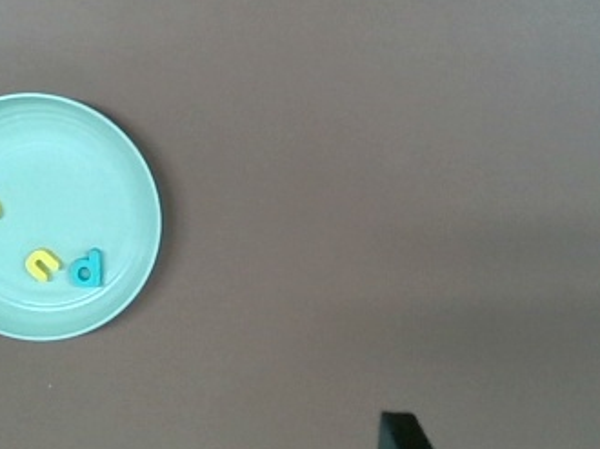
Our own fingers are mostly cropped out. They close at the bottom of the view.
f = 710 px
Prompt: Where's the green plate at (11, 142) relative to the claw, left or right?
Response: Left

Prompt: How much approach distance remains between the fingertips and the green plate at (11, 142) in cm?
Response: 40.8 cm

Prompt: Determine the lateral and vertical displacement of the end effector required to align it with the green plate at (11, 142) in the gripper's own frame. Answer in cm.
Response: 15.6 cm to the left, 3.6 cm up

